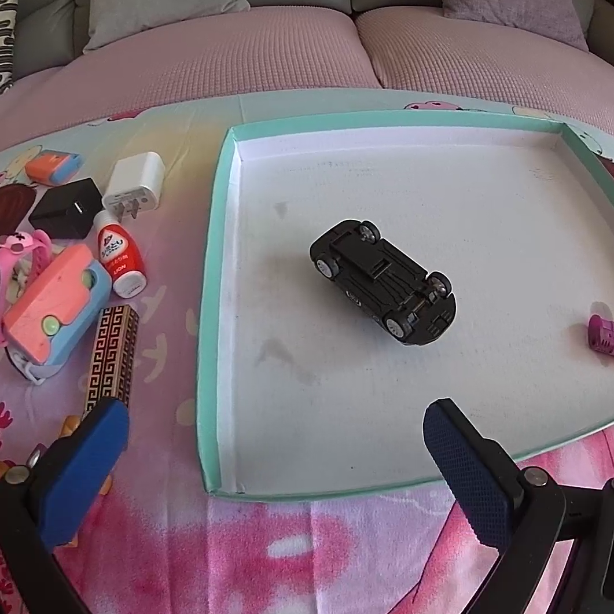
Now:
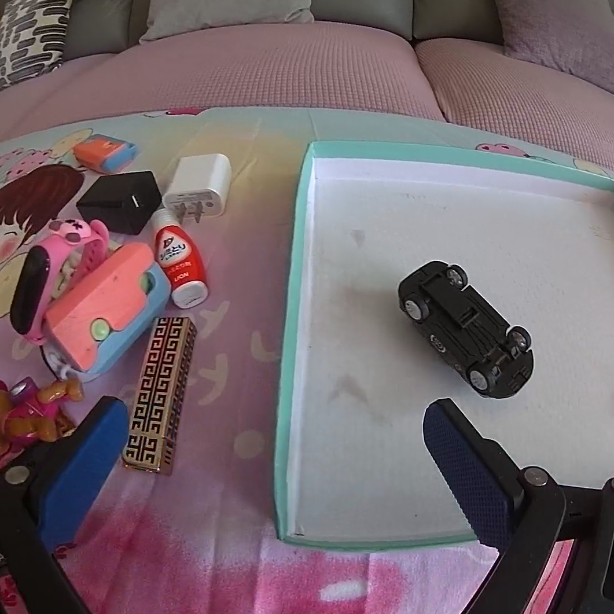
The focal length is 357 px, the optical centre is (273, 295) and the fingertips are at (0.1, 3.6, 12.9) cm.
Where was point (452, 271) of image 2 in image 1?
[363, 227]
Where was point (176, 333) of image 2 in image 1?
[118, 320]
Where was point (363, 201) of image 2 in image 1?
[286, 175]
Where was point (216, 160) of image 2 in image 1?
[147, 158]
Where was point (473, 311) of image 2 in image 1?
[385, 262]
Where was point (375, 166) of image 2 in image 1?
[295, 141]
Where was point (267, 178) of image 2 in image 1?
[198, 167]
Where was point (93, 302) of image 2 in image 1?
[42, 301]
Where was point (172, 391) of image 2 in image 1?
[118, 372]
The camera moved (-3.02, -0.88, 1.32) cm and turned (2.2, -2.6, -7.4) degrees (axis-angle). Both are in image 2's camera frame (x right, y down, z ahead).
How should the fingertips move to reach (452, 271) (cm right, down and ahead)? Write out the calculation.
In image 1: (363, 227)
Lens distortion: too large to triangulate
Depth ≈ 15.6 cm
Right of the camera ≈ 8.6 cm
Down from the camera ≈ -1.2 cm
Offset = (right, down, depth) − fingertips = (8.6, -1.2, 15.6) − (0.1, 3.6, 12.9) = (8.5, -4.8, 2.7) cm
Between the fingers? no
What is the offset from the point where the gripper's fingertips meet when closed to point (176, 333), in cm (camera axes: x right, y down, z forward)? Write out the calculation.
In image 1: (118, 320)
Lens distortion: too large to triangulate
Depth ≈ 17.5 cm
Right of the camera = (x − centre x) × depth ÷ focal length = (176 − 273) × 17.5 ÷ 357 = -4.8 cm
Down from the camera = (y − centre y) × depth ÷ focal length = (333 − 295) × 17.5 ÷ 357 = 1.9 cm
Offset = (right, down, depth) − fingertips = (-4.8, 1.9, 17.5) − (0.1, 3.6, 12.9) = (-4.9, -1.7, 4.6) cm
Between the fingers? no
